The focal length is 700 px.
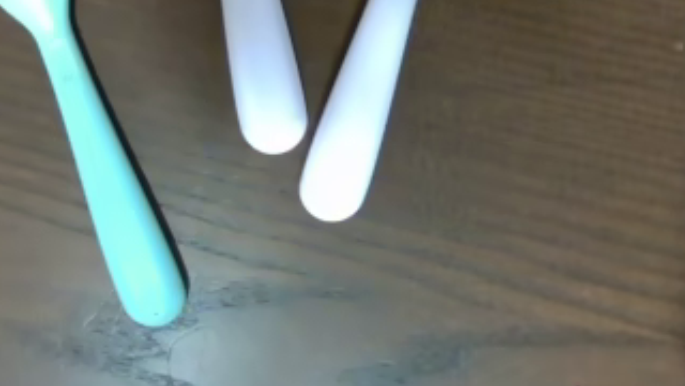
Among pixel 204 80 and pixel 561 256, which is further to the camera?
pixel 561 256

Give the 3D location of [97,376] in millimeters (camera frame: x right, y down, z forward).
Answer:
(-86, 64, 238)

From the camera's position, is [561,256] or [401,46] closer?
[401,46]

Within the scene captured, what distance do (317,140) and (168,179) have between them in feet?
0.170

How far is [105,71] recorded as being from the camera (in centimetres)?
22.2

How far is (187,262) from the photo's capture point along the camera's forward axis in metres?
0.234

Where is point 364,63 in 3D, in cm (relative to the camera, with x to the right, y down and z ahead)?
(0.7, -4.2, 22.5)

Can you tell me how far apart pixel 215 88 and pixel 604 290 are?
0.151 meters

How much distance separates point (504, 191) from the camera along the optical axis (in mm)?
242

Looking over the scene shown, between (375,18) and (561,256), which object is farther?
(561,256)

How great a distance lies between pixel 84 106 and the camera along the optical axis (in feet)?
0.712

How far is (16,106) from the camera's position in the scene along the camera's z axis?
220mm

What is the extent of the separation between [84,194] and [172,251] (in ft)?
0.116

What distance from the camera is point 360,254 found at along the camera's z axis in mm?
240

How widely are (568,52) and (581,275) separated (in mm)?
76

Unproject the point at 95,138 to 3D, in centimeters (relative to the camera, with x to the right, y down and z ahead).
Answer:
(-8.0, -1.8, 21.9)

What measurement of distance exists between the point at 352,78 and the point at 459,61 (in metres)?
0.036

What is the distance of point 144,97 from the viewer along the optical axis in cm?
22.4

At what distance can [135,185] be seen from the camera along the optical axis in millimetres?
226

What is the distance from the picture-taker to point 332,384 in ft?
0.810

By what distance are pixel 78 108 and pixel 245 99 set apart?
5.4 cm
